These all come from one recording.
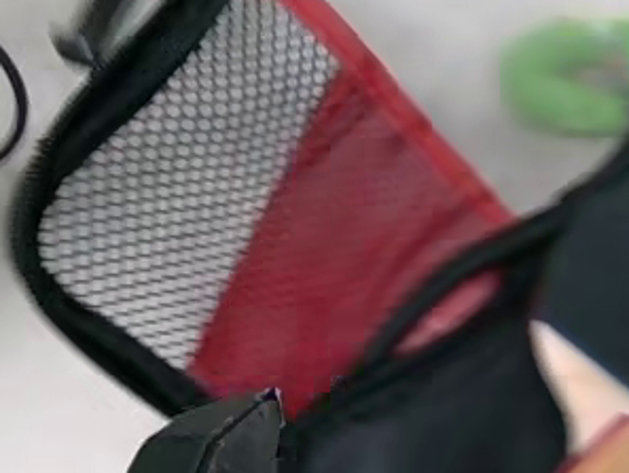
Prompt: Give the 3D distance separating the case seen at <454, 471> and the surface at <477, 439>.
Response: ~0.013 m.

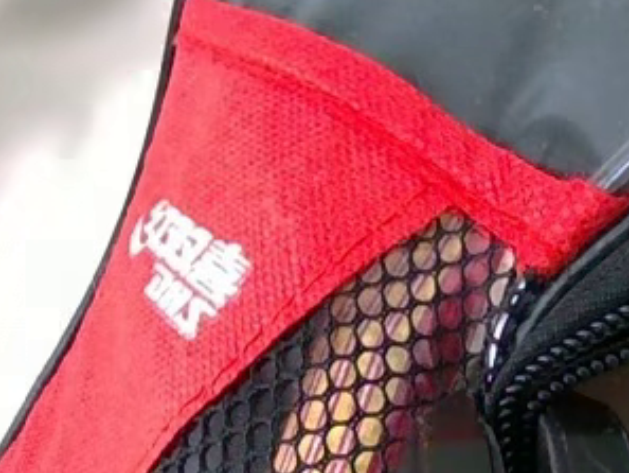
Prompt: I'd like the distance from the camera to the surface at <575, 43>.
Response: ~0.103 m.

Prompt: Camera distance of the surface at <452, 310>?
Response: ~0.095 m.

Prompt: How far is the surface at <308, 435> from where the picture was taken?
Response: ~0.105 m.

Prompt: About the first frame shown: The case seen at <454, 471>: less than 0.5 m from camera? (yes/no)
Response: Yes.

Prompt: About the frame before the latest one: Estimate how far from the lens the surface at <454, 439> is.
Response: ~0.245 m.

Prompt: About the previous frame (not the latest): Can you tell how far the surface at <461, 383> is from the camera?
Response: ~0.256 m.

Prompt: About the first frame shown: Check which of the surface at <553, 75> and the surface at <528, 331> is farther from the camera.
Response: The surface at <553, 75>.

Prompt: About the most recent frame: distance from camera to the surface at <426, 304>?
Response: ~0.097 m.

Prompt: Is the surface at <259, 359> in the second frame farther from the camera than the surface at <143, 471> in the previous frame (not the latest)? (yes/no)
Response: Yes.

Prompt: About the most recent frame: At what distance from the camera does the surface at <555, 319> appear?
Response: ~0.080 m.

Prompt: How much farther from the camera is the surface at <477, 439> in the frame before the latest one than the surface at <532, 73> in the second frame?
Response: 0.137 m.

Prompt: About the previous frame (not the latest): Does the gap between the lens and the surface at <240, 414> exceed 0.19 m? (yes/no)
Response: No.

